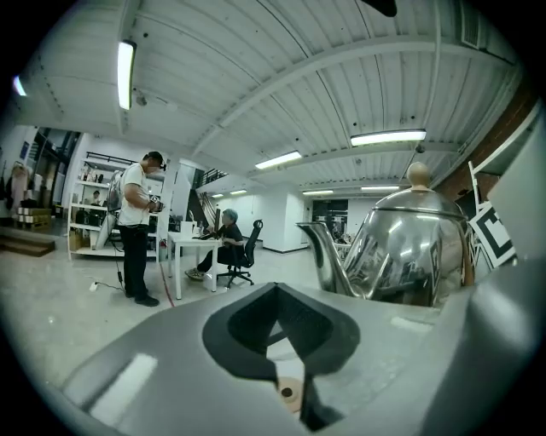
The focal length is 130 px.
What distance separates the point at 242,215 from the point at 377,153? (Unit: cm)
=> 551.5 centimeters.
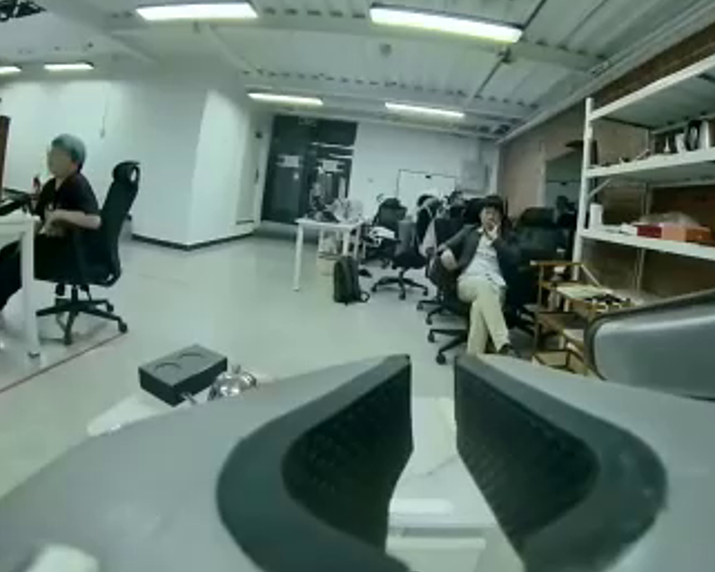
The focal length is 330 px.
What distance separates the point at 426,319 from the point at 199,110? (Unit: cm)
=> 416.1 centimeters.
